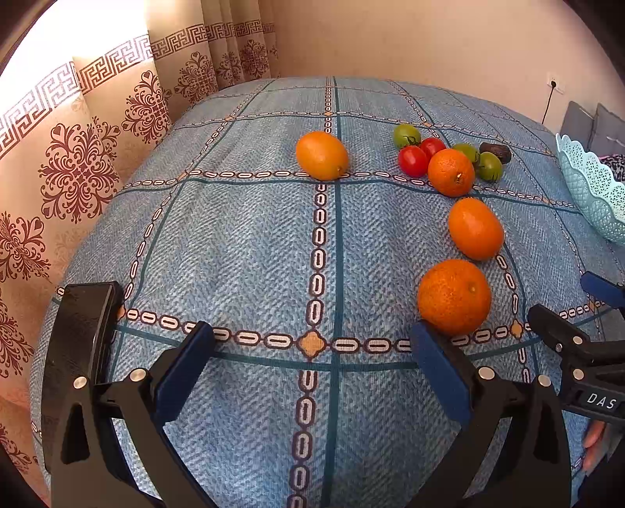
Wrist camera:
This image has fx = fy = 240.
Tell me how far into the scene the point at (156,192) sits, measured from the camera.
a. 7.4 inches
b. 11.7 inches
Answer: a.
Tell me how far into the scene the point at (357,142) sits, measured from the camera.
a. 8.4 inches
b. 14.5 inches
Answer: a.
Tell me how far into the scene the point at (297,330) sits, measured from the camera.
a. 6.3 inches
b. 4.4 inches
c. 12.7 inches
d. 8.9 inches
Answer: b.
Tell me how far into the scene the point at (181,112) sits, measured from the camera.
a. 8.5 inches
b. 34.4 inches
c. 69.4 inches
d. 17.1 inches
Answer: d.
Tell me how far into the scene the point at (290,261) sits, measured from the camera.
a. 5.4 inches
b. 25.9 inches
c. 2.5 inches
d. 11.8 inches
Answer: a.
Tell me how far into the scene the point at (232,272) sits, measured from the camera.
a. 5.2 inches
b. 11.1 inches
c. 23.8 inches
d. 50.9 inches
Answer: a.
